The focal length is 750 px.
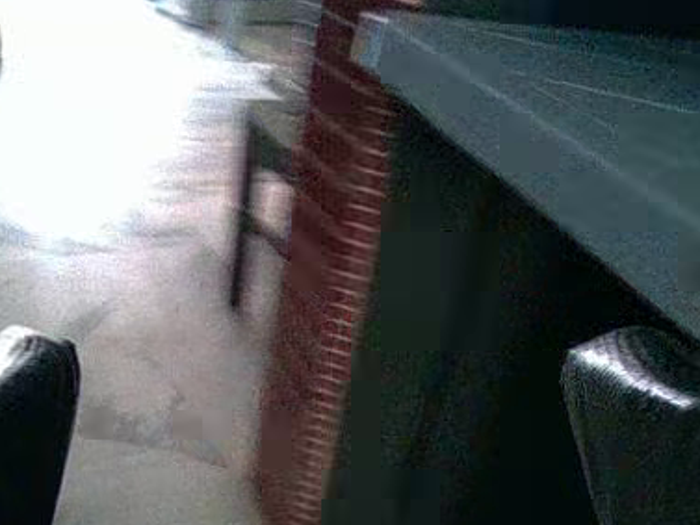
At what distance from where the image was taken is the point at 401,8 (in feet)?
2.093

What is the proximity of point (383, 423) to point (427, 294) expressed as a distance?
175mm

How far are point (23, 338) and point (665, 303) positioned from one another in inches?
13.54

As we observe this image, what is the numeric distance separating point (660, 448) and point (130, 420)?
3.588 feet

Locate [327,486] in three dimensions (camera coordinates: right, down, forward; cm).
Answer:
(-2.7, 26.7, 88.3)

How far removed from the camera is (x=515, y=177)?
18.70 inches

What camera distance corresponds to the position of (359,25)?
679mm

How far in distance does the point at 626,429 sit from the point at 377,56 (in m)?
0.556

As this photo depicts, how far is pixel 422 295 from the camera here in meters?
0.778

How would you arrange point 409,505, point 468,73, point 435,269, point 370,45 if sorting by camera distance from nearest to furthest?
point 468,73, point 370,45, point 435,269, point 409,505

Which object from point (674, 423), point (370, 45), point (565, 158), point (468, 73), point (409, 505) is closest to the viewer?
point (674, 423)

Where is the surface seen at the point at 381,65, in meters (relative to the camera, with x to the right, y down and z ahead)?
(0.023, -0.154, 0.609)

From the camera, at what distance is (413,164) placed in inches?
27.11

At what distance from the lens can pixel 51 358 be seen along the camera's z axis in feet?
0.286

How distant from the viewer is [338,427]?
838mm

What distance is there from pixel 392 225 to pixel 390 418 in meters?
0.252

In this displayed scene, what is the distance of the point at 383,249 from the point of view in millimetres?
733

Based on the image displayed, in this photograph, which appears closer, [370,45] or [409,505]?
[370,45]

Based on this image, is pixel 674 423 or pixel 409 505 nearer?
pixel 674 423

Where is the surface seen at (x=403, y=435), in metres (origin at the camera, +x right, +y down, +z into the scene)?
(0.062, 0.202, 0.878)

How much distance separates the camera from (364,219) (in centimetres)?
71.1

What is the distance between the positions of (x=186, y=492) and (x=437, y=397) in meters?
0.385
